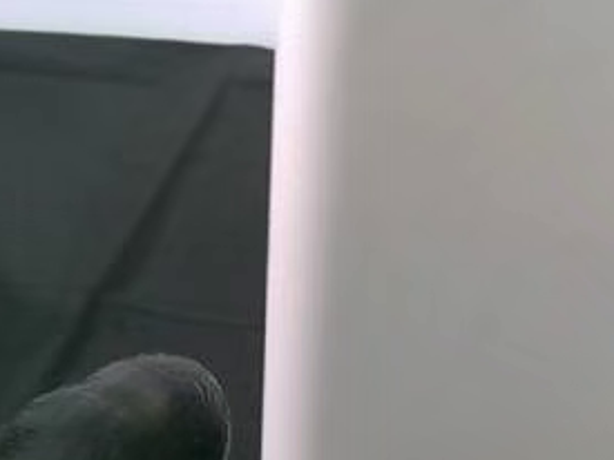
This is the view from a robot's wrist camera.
[request] Is pixel (x=88, y=320) less than 8 inches from the camera?
[reply] no
[request] What distance is pixel (x=425, y=224) from the camera at (inches)?
[reply] around 2.5 inches
[request] Tell me the distance from the viewpoint to pixel (x=443, y=347). (in inches)
[reply] around 2.6 inches
[request] I want to know how far pixel (x=16, y=10) is from the camera. (in inches)
[reply] around 22.6 inches
[request] What's the camera's distance to pixel (x=380, y=380) (inches)?
[reply] around 2.7 inches
[request] Of the two, pixel (x=70, y=315) and pixel (x=420, y=170), which one is farther back?
[reply] pixel (x=70, y=315)
